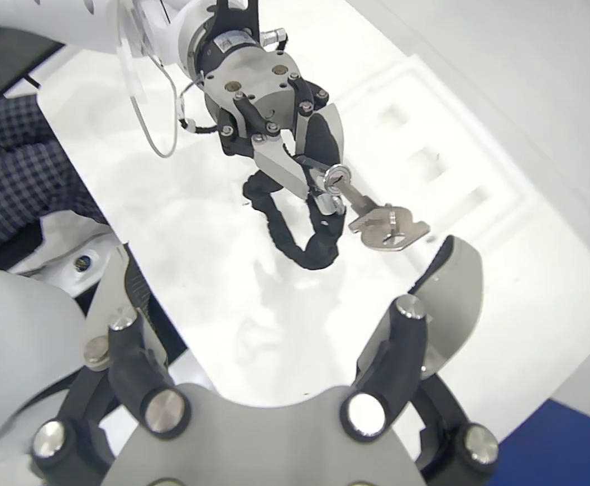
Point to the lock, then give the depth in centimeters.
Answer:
(337, 176), 16.3 centimeters

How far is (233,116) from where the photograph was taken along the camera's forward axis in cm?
18.7

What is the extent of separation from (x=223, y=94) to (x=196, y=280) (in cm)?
31.5

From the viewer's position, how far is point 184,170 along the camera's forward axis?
1.458 ft

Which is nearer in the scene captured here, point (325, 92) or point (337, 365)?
point (325, 92)

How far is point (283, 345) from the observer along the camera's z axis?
0.42 metres

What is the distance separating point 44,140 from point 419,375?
89.2 centimetres

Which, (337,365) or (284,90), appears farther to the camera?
(337,365)

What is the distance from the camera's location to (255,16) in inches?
7.98

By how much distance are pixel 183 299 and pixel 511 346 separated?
0.51 m

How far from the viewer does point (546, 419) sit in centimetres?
39.7

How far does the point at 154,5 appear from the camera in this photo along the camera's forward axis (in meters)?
0.21

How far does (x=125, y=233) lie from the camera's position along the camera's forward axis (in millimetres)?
433

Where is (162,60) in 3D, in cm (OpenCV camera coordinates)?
(-13.8, -19.0, 25.3)

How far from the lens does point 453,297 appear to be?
3.15 inches

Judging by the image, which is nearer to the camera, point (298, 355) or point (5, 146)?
point (298, 355)

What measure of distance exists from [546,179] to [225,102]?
143.4cm

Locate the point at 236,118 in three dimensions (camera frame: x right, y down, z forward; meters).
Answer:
(-0.043, -0.090, 0.184)
